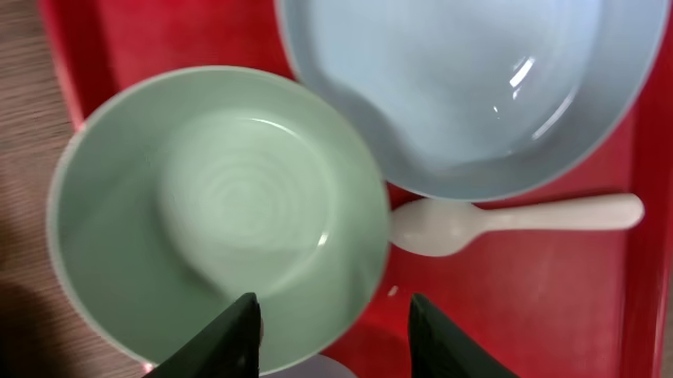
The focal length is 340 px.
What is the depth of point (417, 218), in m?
0.179
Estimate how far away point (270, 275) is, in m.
0.178
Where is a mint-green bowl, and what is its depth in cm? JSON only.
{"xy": [218, 201], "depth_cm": 16.6}
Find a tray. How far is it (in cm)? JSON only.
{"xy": [552, 294], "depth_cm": 21.3}
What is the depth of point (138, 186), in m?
0.147
